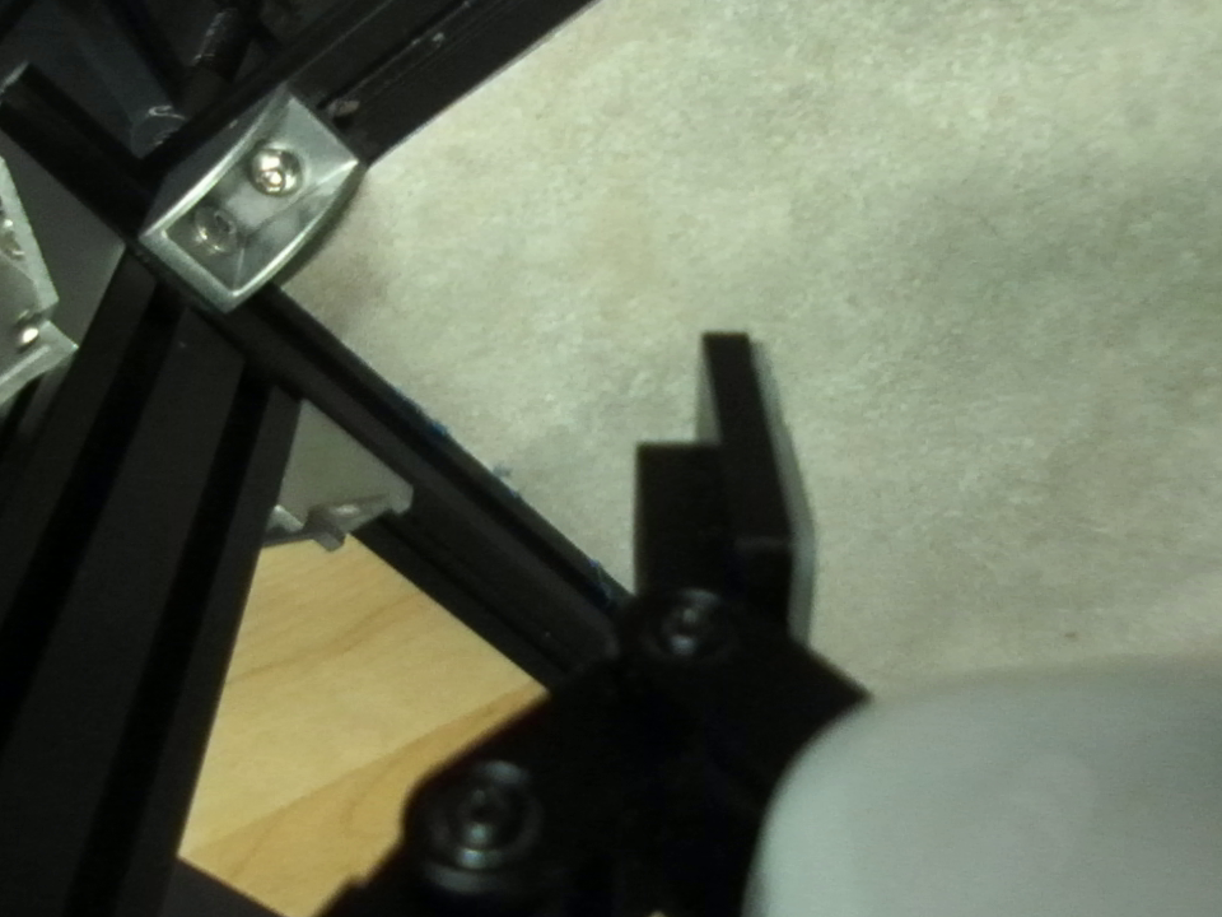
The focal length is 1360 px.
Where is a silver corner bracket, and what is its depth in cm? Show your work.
Pixel: (253, 191)
Endpoints: (176, 273), (325, 124)
Size in pixels = sqrt((325 - 176)**2 + (273 - 124)**2) = 211 px
True size ~ 3.5 cm
Distance = focal length * true size / size in pixels = 1360 * 3.5 / 211 = 22.6 cm
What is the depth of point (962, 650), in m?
0.311
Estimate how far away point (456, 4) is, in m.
0.217
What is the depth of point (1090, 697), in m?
0.079
